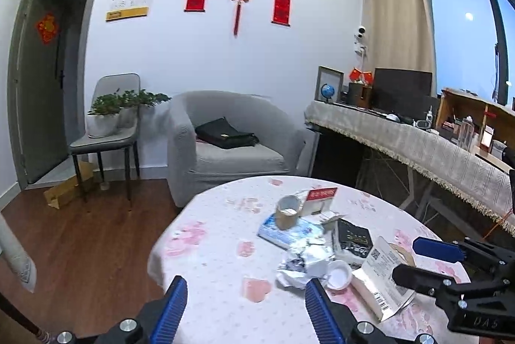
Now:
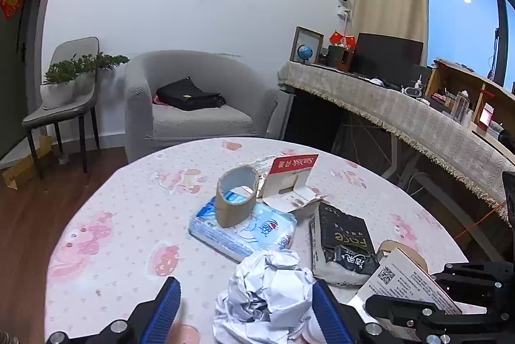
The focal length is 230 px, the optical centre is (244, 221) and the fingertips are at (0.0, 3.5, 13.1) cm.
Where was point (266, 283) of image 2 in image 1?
[305, 251]
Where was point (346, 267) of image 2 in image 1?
[354, 253]
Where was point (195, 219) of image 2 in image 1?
[262, 226]
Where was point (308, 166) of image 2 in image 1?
[331, 196]
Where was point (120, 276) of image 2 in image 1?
[218, 257]
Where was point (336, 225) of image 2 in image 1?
[348, 231]
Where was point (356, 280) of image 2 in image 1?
[360, 261]
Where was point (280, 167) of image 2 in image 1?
[312, 196]
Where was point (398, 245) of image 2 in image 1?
[388, 242]
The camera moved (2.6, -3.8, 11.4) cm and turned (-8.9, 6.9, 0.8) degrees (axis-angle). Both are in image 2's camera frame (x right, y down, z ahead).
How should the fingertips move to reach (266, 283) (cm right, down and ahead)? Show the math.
In image 1: (305, 251)
Lens distortion: small
Without the rotation = (305, 251) rotated by (8.9, -6.9, -0.8) degrees = (276, 214)
Shift in y = 214 - 283 = -69 px
Pixels from centre = 214 - 221 = -7 px
Depth = (focal length × move down - pixels from centre × move ahead) / shift = (230 × (-3.8) - (-7) × 11.4) / (-69) = (-874 - (-79.8)) / (-69) = -794.2 / (-69) = 11.5 cm
Right of the camera = (x - centre x) × depth / focal length = (266 - 244) × 11.5 / 230 = 1.1 cm
Down from the camera = (y - centre y) × depth / focal length = (283 - 221) × 11.5 / 230 = 3.1 cm
Offset = (right, down, depth) - fingertips = (1.1, 3.1, 11.5) - (0.0, 3.5, 13.1) = (1.1, -0.4, -1.6) cm
Is that point where the fingertips would close? yes
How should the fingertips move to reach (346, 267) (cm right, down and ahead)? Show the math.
In image 1: (354, 253)
Lens distortion: noticeable, but triangulation still works here
Without the rotation = (354, 253) rotated by (8.9, -6.9, -0.8) degrees = (321, 215)
Shift in y = 215 - 267 = -52 px
Pixels from centre = 215 - 221 = -6 px
Depth = (focal length × move down - pixels from centre × move ahead) / shift = (230 × (-3.8) - (-6) × 11.4) / (-52) = (-874 - (-68.4)) / (-52) = -805.6 / (-52) = 15.5 cm
Right of the camera ≈ 7.5 cm
Down from the camera ≈ 3.3 cm
Offset = (right, down, depth) - fingertips = (7.5, 3.3, 15.5) - (0.0, 3.5, 13.1) = (7.5, -0.2, 2.4) cm
Is that point where the fingertips would close? no
